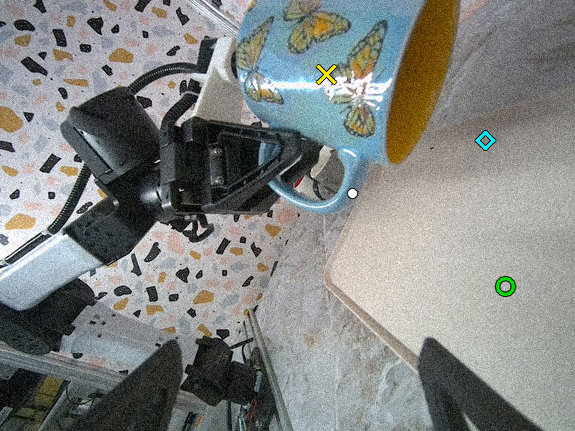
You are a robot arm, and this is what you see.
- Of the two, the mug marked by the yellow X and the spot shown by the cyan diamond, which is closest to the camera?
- the mug marked by the yellow X
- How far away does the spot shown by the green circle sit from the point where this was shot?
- 187 millimeters
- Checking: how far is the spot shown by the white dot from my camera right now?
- 142 millimeters
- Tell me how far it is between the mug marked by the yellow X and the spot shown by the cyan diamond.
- 254 millimeters
